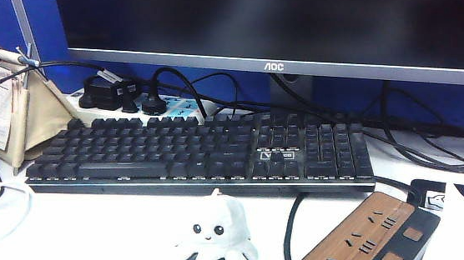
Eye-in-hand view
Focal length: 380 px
* **the black keyboard major axis length:** 0.419 m
